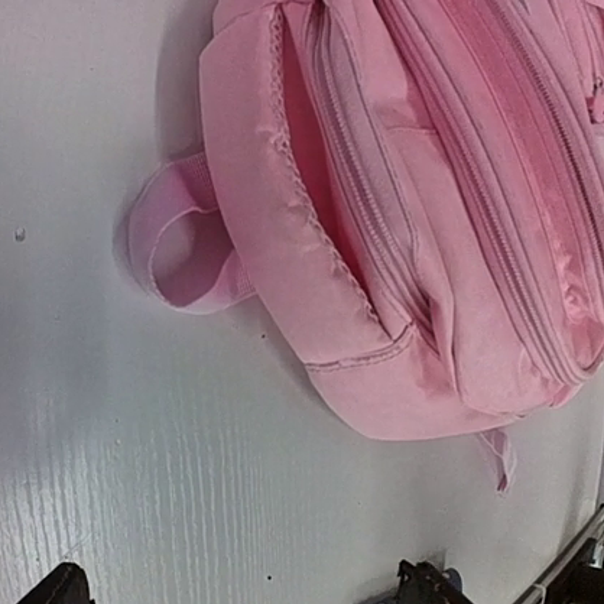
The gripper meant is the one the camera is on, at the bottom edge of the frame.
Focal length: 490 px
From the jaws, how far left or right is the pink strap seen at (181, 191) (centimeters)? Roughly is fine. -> Probably 3 centimetres left.
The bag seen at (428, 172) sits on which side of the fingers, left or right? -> My answer: right.
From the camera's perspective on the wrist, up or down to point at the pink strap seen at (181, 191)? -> That's a move up.
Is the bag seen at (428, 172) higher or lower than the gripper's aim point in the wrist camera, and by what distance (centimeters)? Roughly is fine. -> About 7 centimetres up.
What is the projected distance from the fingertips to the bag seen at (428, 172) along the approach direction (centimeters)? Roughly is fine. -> 10 centimetres more.
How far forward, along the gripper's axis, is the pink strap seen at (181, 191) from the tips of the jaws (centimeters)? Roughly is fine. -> Looks like 12 centimetres.
